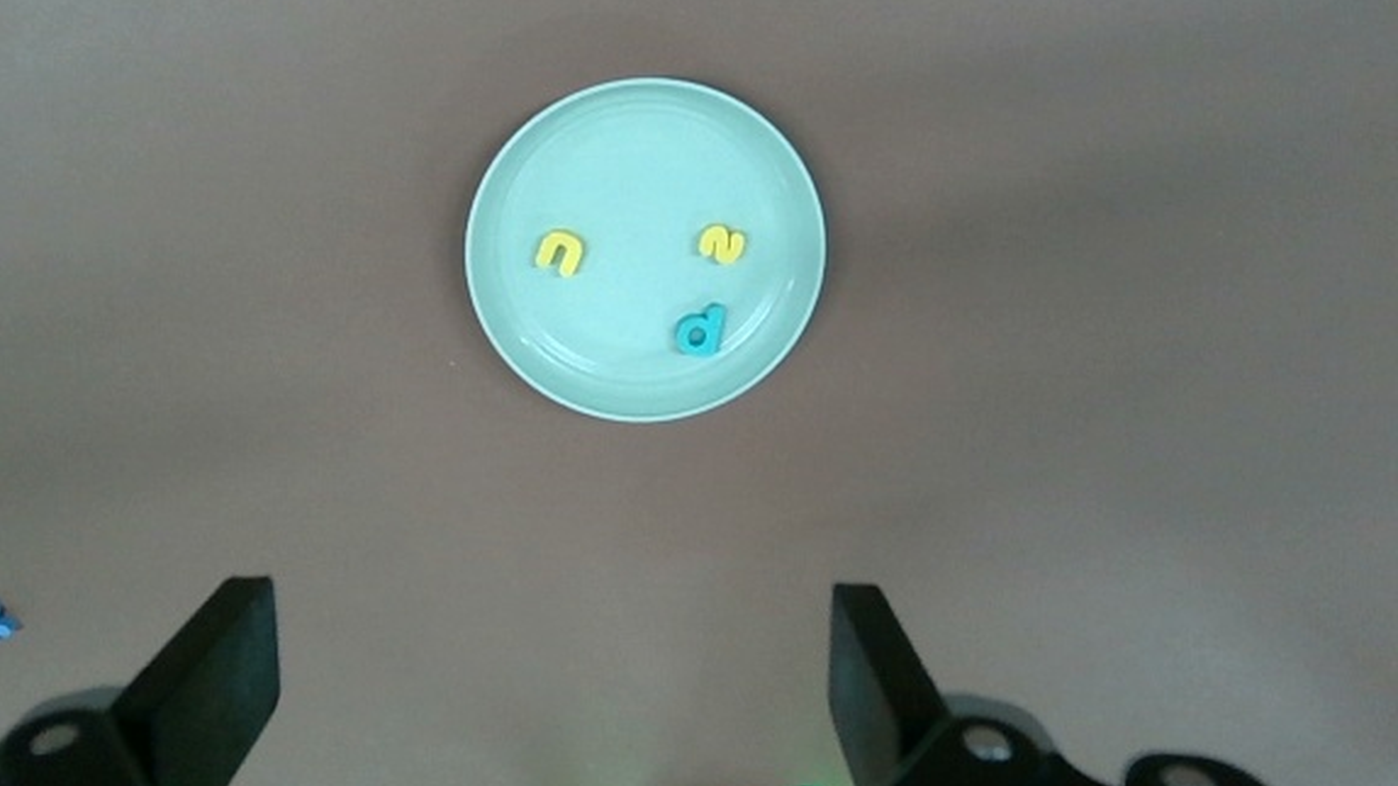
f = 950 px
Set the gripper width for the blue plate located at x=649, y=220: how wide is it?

Approximately 19.7 centimetres

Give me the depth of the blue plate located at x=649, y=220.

Approximately 53.4 centimetres

